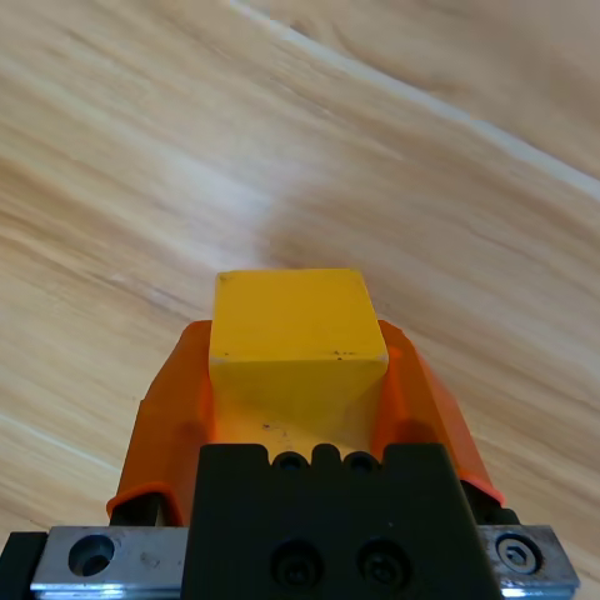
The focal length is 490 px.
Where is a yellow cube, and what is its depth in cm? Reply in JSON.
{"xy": [299, 349], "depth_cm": 11.9}
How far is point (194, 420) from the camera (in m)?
0.10
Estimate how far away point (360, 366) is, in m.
0.12
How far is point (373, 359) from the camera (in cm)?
11.7
